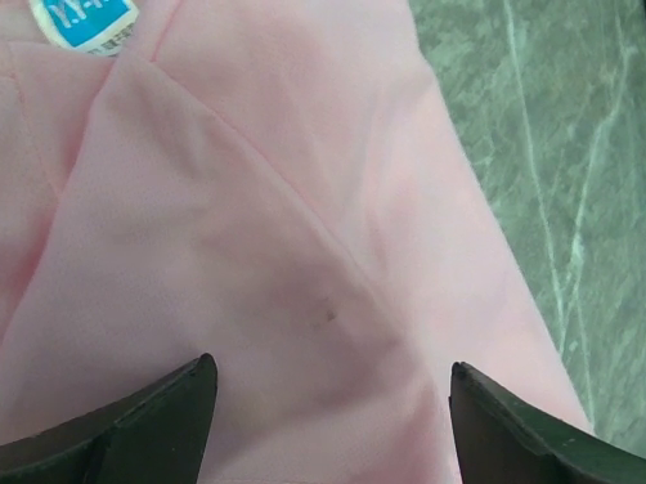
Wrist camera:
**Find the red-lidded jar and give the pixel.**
Can't see any red-lidded jar

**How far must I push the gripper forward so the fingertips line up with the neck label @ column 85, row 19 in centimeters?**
5.8cm

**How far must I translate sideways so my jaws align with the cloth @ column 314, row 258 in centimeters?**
0.6cm left

